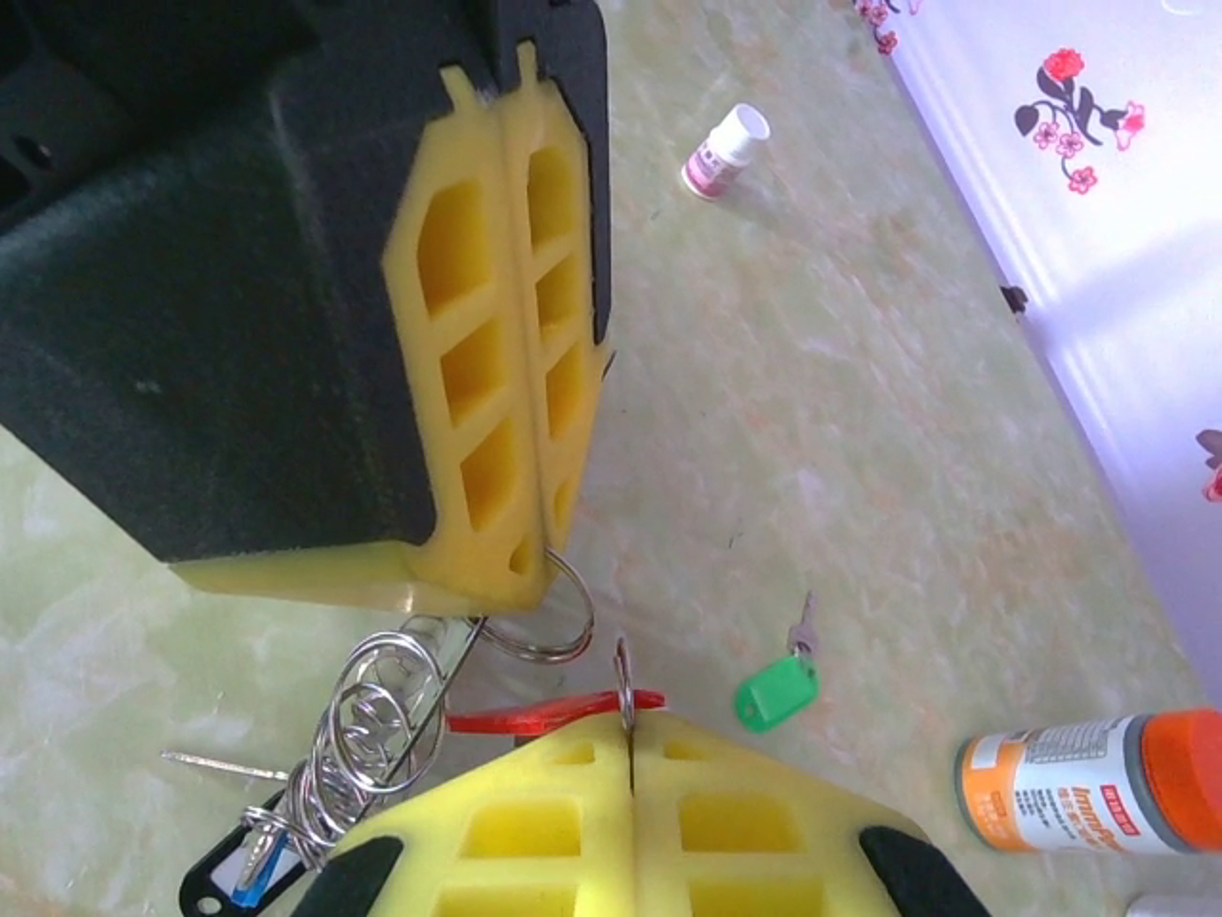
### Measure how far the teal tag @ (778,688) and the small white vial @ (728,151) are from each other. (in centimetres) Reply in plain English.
It comes to 29 centimeters.

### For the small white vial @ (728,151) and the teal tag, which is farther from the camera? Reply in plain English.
The small white vial.

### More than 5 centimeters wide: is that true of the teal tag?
no

